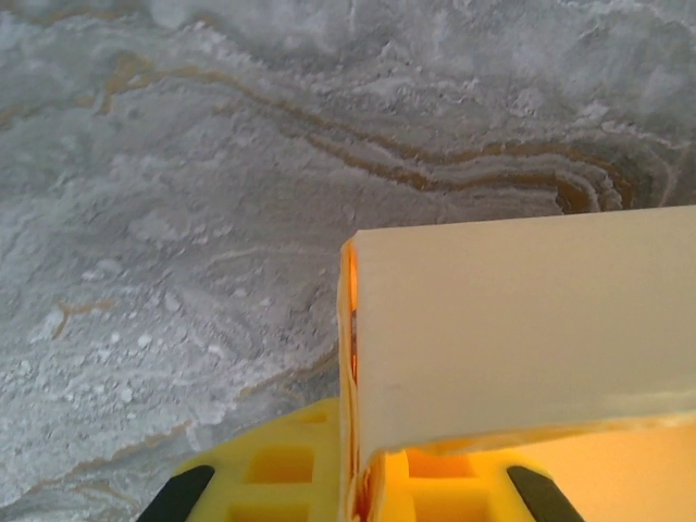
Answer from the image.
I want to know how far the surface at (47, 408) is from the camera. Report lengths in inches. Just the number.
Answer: 5.0
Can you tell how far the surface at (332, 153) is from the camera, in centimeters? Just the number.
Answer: 9.4
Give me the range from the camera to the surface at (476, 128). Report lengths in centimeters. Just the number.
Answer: 9.4
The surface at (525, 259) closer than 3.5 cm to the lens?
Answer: no
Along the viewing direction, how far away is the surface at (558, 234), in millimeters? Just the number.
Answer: 74
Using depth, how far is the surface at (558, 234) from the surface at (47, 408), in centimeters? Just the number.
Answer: 14.7
